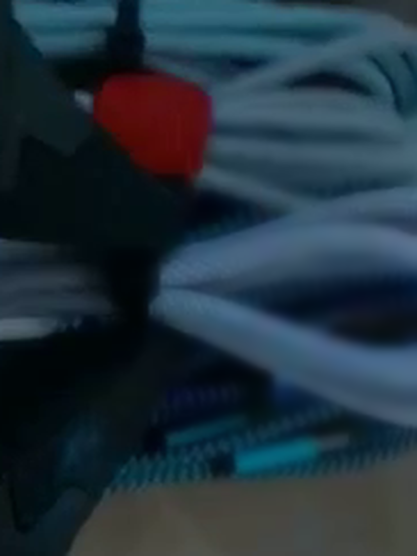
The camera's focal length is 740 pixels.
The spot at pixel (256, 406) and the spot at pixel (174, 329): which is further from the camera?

The spot at pixel (256, 406)

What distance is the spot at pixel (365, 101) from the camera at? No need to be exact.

12 centimetres

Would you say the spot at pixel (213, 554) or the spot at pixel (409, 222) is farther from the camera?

The spot at pixel (213, 554)

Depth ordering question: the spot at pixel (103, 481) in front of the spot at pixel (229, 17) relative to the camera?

Yes

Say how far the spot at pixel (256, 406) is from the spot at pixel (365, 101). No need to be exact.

5 centimetres

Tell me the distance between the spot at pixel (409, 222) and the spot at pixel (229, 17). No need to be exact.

5 centimetres

